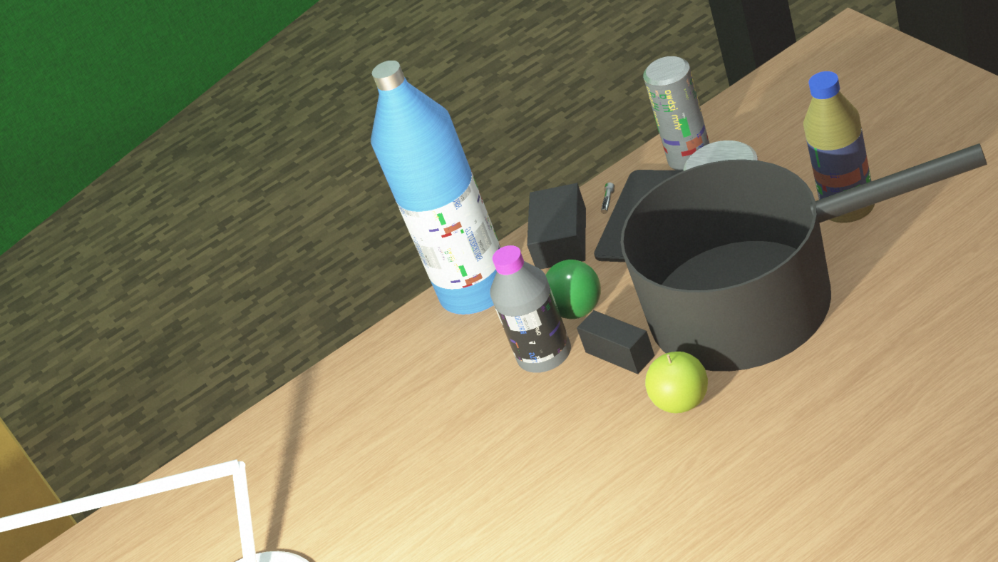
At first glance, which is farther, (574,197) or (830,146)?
(574,197)

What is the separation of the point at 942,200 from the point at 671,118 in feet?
1.033

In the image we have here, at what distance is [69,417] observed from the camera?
11.106ft

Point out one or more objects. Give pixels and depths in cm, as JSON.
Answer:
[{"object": "pot", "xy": [741, 244], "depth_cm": 176.9}, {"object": "bottle", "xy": [528, 312], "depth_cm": 166.2}]

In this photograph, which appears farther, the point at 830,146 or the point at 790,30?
the point at 790,30

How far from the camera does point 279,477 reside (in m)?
1.717

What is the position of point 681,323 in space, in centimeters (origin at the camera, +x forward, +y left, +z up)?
(161.3, -18.2, -4.2)

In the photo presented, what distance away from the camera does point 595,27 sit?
3891 mm

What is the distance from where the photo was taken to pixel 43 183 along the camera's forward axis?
12.933ft

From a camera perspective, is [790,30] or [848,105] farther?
[790,30]

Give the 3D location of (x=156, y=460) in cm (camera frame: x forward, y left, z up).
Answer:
(320.8, 67.9, -35.5)

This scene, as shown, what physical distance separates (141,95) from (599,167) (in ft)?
4.195

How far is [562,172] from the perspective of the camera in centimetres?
351.0

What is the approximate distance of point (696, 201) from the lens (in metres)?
1.735

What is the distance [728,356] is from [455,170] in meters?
0.347

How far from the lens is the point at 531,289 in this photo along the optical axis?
1.655 meters

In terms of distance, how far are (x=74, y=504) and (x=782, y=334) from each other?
0.698 m

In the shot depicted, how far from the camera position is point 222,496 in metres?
1.720
